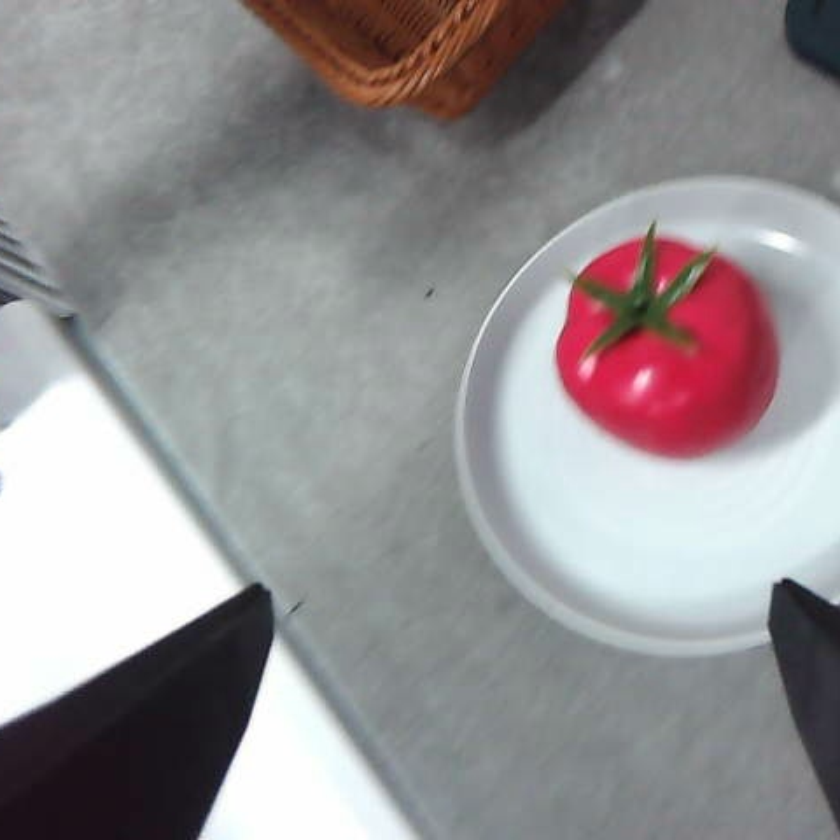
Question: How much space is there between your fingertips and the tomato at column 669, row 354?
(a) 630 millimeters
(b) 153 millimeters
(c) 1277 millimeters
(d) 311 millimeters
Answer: (b) 153 millimeters

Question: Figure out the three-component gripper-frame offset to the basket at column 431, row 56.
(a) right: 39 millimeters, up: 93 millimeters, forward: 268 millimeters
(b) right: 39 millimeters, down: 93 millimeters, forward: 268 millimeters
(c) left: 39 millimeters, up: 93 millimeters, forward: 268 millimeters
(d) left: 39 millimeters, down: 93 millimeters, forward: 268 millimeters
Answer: (c) left: 39 millimeters, up: 93 millimeters, forward: 268 millimeters

